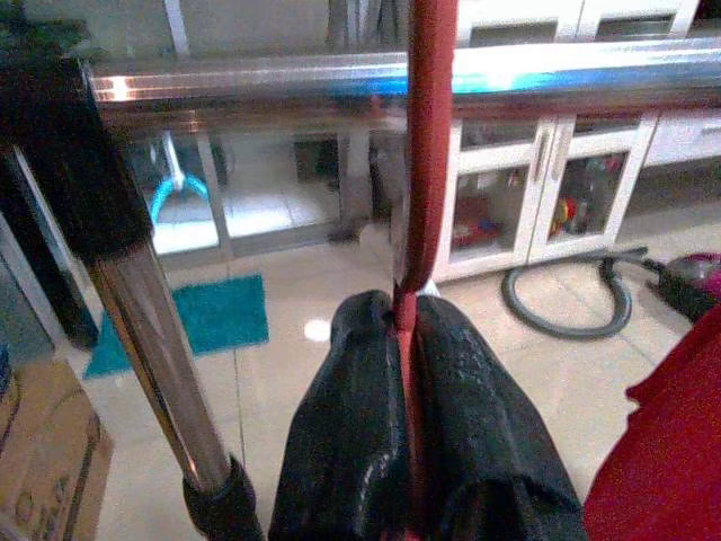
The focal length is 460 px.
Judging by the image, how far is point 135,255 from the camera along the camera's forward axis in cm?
18.1

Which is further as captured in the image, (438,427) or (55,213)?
(55,213)

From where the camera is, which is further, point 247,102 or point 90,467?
point 90,467

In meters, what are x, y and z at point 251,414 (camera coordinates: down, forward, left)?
(0.318, 1.034, 0.254)

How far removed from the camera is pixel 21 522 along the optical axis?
679 mm

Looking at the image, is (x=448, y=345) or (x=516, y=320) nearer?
(x=448, y=345)

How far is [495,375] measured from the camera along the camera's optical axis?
69 millimetres

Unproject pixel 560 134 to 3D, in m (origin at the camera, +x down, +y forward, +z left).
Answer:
(-0.357, 1.168, -0.504)

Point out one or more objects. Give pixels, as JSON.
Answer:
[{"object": "red hanger", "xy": [432, 134]}]

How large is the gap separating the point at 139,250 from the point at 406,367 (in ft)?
0.473

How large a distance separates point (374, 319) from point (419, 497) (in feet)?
0.095

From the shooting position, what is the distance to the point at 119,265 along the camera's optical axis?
0.179 metres

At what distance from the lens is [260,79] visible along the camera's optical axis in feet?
0.422

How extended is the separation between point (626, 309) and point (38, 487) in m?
1.388

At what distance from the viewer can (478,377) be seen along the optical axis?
0.068 m

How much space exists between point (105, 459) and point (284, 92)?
3.464 feet

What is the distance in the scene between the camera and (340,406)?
6.3 cm

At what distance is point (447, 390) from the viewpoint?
0.067 metres
